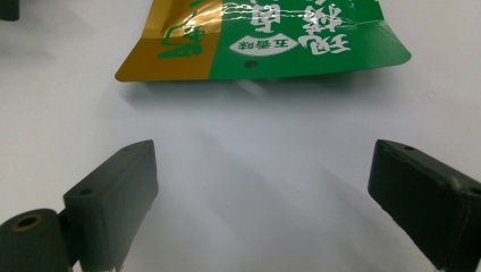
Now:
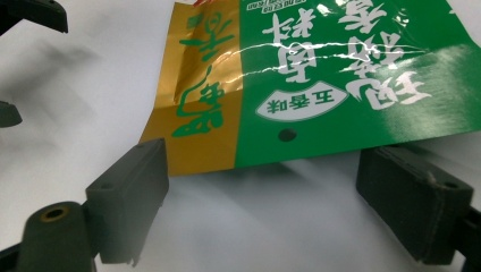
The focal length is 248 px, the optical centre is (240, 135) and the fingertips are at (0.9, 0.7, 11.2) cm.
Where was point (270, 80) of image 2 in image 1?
[243, 28]
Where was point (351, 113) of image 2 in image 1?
[297, 55]
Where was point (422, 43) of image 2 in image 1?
[353, 16]
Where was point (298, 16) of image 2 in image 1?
out of view
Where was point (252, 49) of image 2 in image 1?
[232, 3]
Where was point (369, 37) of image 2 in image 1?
[320, 8]
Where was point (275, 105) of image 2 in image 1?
[244, 45]
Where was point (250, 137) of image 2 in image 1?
[222, 62]
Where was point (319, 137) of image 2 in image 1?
[272, 67]
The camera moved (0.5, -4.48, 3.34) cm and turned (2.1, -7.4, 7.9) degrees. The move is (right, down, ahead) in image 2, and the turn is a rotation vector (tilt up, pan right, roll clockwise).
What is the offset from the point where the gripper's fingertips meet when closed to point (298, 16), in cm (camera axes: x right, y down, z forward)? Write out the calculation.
Same point in image 1: out of view, so can't triangulate
Depth by eye ≈ 13.9 cm
Right of the camera = (x − centre x) × depth ÷ focal length = (298 − 240) × 13.9 ÷ 248 = 3.3 cm
Down from the camera = (y − centre y) × depth ÷ focal length = (16 − 135) × 13.9 ÷ 248 = -6.7 cm
From the fingertips = (right, down, depth) − fingertips = (3.3, -6.7, 13.9) − (0.9, 0.7, 11.2) = (2.4, -7.4, 2.7) cm
Would closing now pinch that exact spot? no
